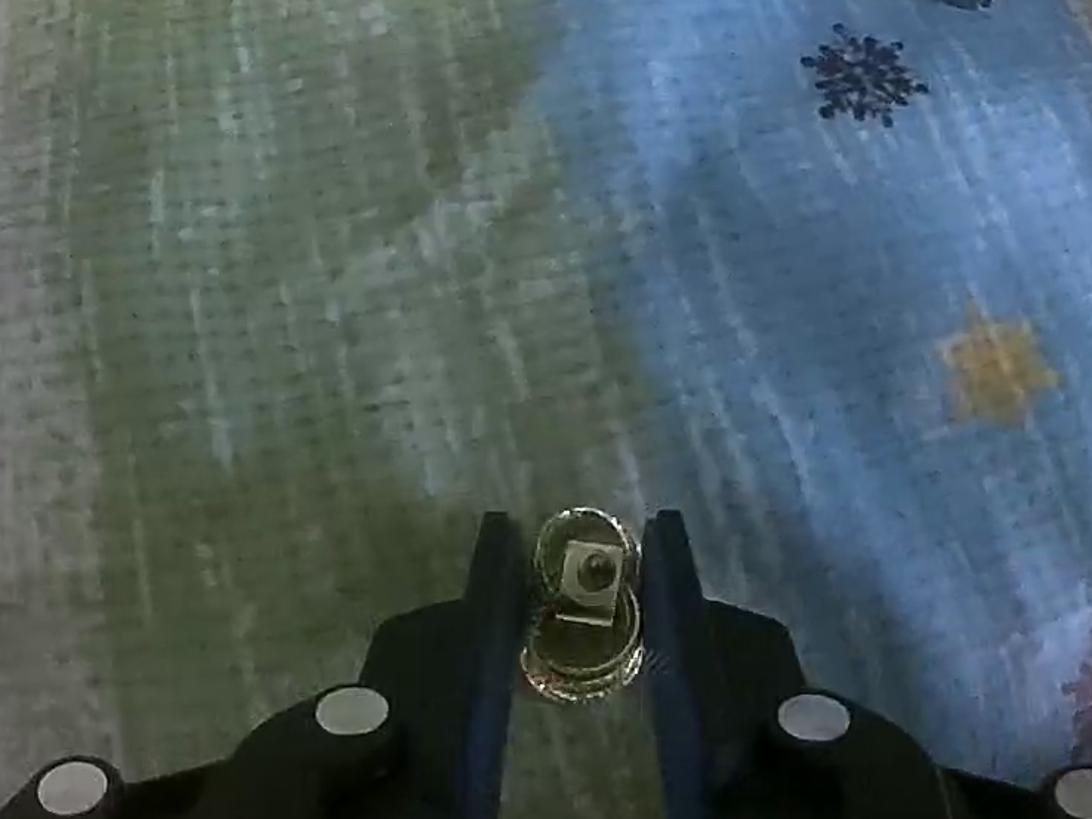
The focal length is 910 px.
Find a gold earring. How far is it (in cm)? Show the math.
Location: (583, 622)
Edges: (580, 507), (580, 701)
Size in the image = 701 - 507 = 194 px
Actual size ≈ 2.7 cm
Depth = focal length * actual size / size in the image = 910 * 2.7 / 194 = 12.7 cm
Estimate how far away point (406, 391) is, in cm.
12.9
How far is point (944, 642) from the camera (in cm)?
12.2
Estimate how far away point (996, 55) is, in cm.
16.1
